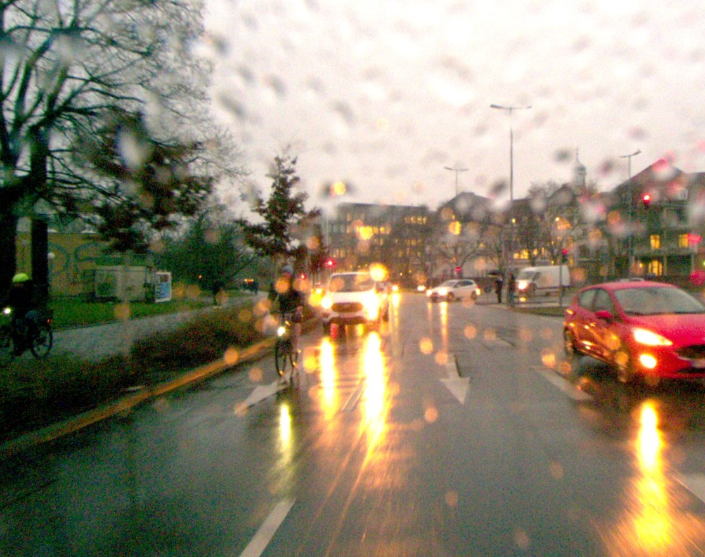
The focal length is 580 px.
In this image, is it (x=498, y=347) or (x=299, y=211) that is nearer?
(x=498, y=347)

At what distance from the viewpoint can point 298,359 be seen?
10.9 metres

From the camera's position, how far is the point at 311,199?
73.2 feet

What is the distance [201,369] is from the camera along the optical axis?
38.6 feet

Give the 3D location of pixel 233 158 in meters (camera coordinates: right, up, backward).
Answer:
(-4.59, 4.90, -24.86)

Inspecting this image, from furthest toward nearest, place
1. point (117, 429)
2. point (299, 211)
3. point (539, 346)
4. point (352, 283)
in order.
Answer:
point (352, 283) → point (299, 211) → point (539, 346) → point (117, 429)

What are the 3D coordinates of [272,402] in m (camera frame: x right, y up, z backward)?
(-1.09, -1.83, -8.78)

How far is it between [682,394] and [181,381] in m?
8.01

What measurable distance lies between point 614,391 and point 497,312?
18.7m

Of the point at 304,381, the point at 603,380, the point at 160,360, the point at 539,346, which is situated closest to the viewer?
the point at 603,380

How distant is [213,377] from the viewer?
37.4 feet

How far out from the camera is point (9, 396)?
7018 millimetres

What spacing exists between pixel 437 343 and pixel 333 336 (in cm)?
502

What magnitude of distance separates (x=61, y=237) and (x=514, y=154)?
4111 centimetres

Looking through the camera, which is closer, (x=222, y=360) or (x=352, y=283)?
(x=222, y=360)

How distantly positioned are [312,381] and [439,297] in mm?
31969

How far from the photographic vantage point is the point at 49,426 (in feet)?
24.8

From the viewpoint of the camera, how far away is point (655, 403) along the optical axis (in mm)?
7046

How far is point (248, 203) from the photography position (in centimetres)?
2213

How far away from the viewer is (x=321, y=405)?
8.26 metres

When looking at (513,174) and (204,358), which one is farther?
(513,174)

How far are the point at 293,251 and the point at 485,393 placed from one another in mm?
14892

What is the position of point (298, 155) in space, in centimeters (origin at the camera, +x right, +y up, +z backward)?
(-176, 447, -2171)
